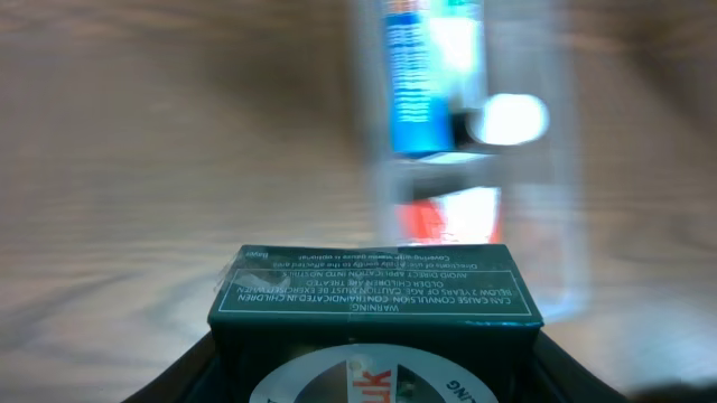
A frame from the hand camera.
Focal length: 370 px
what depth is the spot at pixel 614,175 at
0.384 m.
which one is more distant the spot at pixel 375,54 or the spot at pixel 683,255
The spot at pixel 683,255.
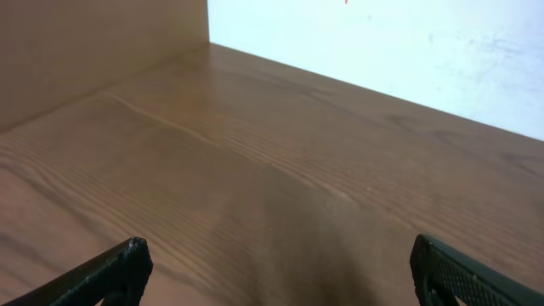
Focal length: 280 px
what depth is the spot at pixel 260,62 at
0.681 m.
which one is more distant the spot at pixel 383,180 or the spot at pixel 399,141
The spot at pixel 399,141.
